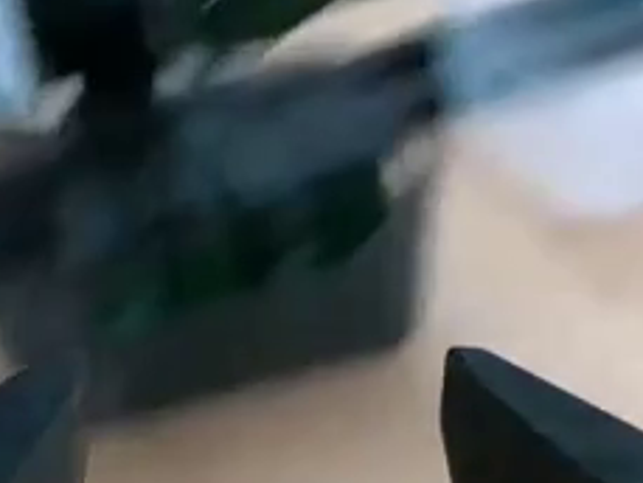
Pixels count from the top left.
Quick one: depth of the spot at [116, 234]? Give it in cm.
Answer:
33.5
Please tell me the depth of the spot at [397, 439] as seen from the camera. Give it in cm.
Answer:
35.9
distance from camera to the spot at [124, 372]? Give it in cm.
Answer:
35.4
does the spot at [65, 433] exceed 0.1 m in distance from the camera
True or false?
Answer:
False.
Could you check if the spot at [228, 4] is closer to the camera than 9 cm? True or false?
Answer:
False.
